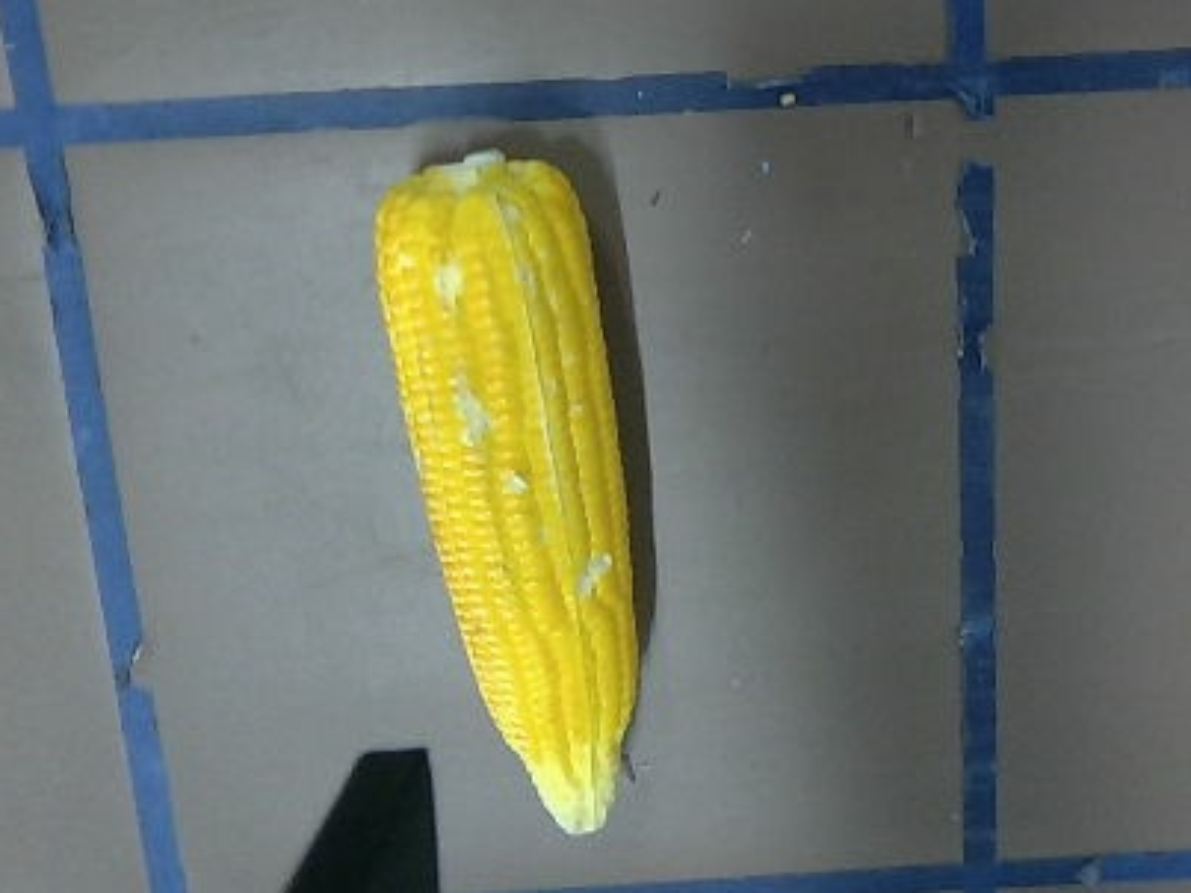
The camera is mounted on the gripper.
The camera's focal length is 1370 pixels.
gripper opening for the corn (cm): 5
camera depth of the corn (cm): 31
